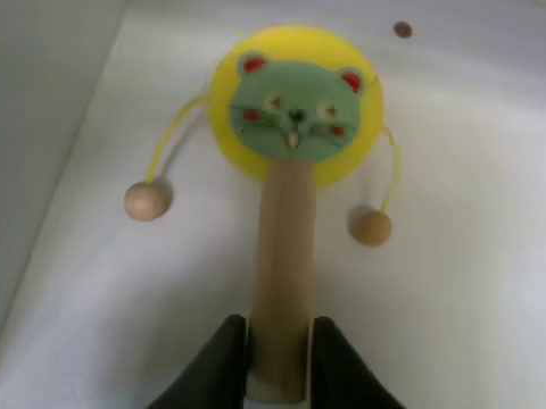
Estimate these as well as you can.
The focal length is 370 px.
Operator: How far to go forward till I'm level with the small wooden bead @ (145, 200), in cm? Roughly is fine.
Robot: To be level with the small wooden bead @ (145, 200), the gripper must still advance 3 centimeters.
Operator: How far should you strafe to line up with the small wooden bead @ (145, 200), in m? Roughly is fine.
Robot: Centering the tool tip on the small wooden bead @ (145, 200) calls for a sideways translation of 0.04 meters to the left.
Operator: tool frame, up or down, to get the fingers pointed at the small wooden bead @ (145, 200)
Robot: For pointing at the small wooden bead @ (145, 200), the required vertical shift in the gripper's own frame is up.
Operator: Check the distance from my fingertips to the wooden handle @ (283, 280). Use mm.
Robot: From the fingertips, the distance to the wooden handle @ (283, 280) comes to 13 millimeters.
